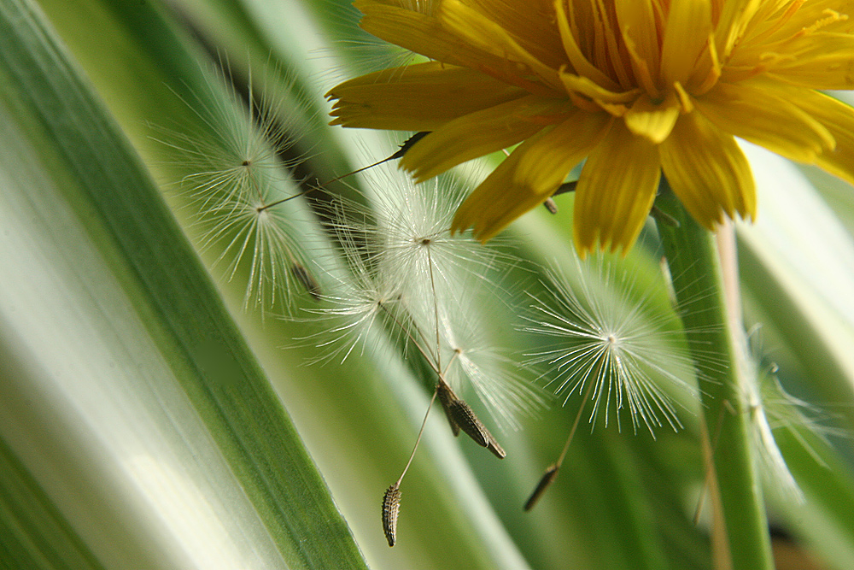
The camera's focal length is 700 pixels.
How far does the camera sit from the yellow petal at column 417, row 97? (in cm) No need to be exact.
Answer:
4 centimeters
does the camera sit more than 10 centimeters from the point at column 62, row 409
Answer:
no
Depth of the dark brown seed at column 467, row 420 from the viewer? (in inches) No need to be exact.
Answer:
2 inches
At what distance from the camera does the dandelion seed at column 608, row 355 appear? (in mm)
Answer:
50 millimeters
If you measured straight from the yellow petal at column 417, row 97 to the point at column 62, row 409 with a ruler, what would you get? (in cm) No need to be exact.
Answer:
3 centimeters
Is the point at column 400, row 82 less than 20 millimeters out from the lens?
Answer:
no
